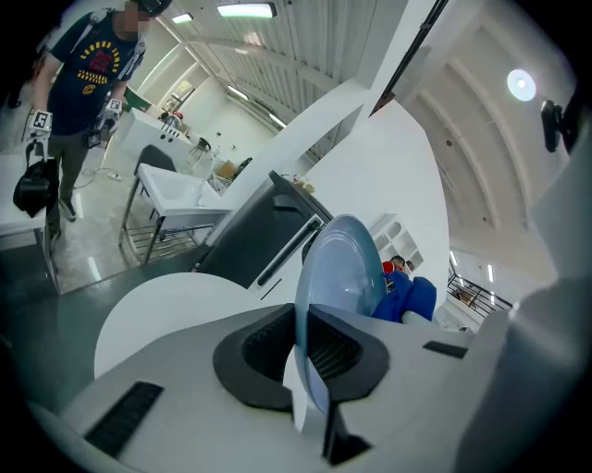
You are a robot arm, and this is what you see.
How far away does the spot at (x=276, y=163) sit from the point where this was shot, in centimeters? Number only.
113.1
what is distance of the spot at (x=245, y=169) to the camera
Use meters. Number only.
1.148
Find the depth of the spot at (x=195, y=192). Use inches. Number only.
31.0
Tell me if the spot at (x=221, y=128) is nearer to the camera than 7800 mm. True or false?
True
